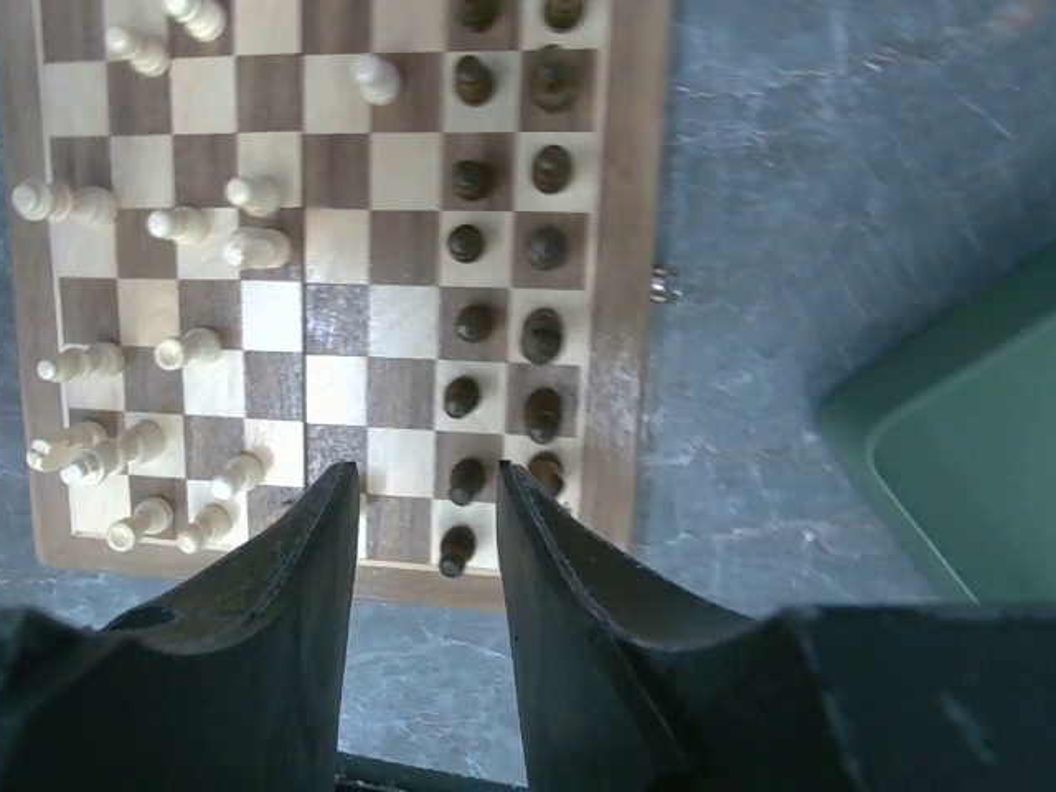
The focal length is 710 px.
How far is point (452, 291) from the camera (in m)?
0.296
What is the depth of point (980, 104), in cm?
27.5
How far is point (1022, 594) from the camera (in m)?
0.301
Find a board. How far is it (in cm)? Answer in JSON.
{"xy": [319, 391], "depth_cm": 31.3}
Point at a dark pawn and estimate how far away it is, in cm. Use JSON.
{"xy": [461, 543], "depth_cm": 30.6}
